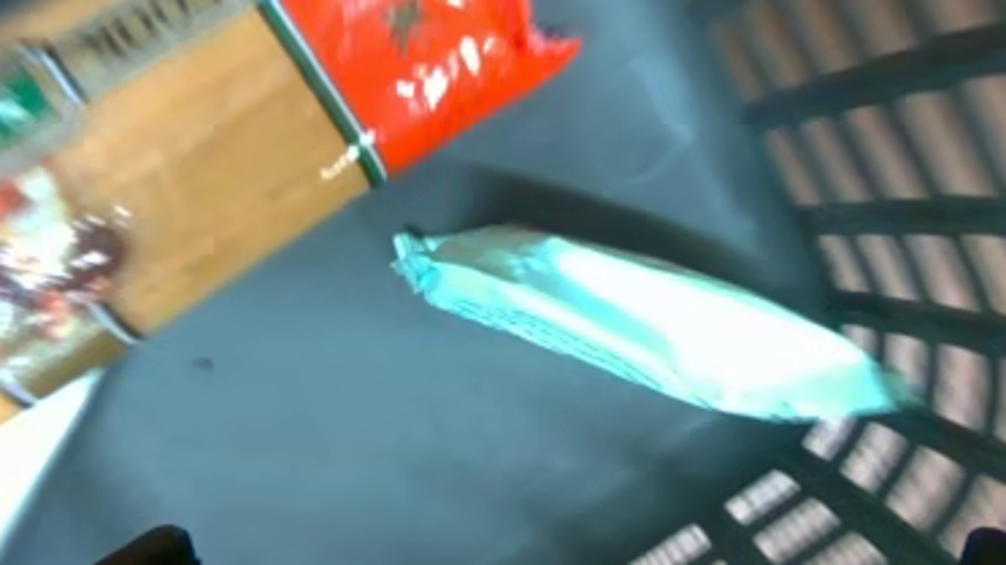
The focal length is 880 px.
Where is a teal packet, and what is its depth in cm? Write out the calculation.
Position in the image: (609, 306)
Edge pixels: (400, 235), (892, 407)
Size in the image = √((892 − 400)² + (407 − 235)²) = 521 px
Actual size ≈ 15.1 cm
Depth = focal length × actual size / size in the image = 880 × 15.1 / 521 = 25.5 cm
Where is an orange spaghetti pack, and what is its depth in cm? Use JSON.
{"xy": [401, 12], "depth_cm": 24.0}
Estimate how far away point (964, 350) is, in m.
0.215
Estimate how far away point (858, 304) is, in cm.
25.8
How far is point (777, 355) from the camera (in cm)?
24.1
